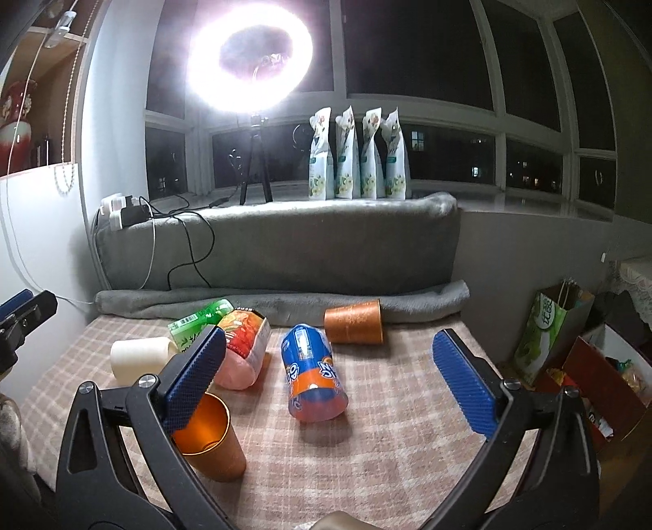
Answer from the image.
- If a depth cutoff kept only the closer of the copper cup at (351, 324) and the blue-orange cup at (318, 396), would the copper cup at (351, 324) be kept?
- no
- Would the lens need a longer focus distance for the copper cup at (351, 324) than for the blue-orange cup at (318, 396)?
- yes
